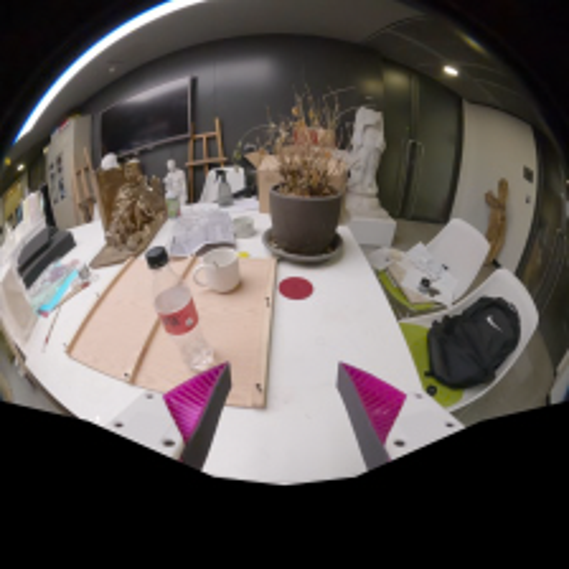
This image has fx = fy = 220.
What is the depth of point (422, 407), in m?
0.077
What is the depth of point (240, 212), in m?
1.037
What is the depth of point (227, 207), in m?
1.104
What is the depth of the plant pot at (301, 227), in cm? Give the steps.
True size: about 18.8 cm
Edge pixels: (272, 218), (335, 226)
Size in pixels = sqrt((335 - 272)^2 + (226 - 218)^2) = 64 px
Depth = focal length * true size / size in pixels = 220 * 18.8 / 64 = 64.6 cm
